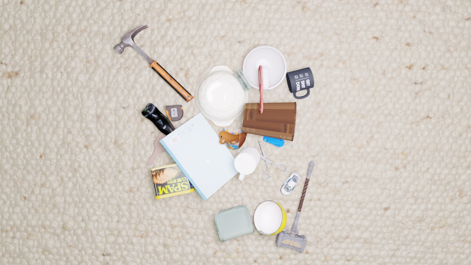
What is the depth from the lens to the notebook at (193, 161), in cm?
116.1
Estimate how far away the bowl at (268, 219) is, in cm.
117.0
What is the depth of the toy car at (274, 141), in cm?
119.3
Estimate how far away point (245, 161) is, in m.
1.12
